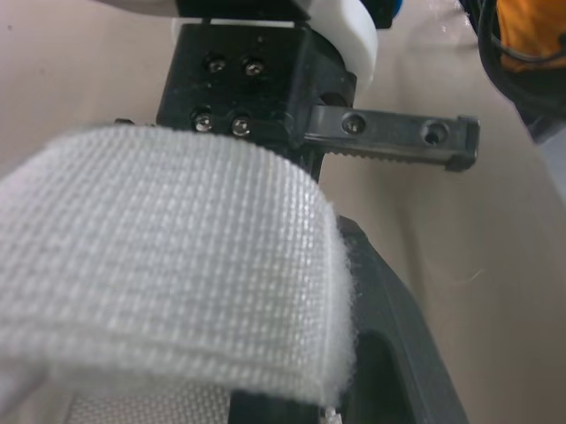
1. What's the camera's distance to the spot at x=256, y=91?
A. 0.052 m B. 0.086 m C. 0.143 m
B
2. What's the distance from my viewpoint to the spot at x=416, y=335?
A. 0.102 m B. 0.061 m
B
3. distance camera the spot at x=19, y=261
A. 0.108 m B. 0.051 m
B
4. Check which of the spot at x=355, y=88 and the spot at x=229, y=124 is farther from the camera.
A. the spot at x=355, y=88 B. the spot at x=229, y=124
A
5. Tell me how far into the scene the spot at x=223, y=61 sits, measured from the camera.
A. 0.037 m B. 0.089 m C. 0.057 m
B
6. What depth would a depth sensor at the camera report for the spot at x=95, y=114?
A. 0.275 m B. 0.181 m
B
